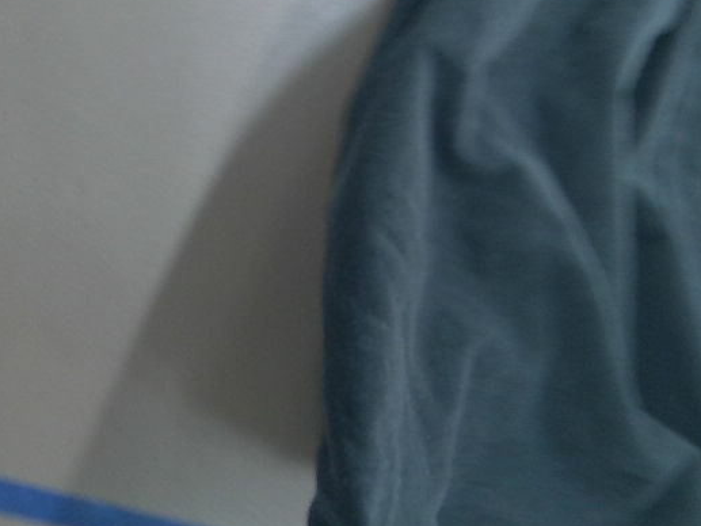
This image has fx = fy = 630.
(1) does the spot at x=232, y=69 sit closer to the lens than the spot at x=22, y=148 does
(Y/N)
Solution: N
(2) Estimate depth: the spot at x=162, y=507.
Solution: It's about 21.8 cm away.
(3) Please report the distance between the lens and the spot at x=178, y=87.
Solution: 21.8 cm from the camera.
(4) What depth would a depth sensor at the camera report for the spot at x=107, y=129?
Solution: Somewhere near 20.7 cm.
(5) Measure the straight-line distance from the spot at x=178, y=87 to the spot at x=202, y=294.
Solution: It comes to 7.4 cm.
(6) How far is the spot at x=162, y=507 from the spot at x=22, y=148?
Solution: The distance is about 12.9 cm.
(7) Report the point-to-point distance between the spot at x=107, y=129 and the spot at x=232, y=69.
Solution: 5.0 cm or so.
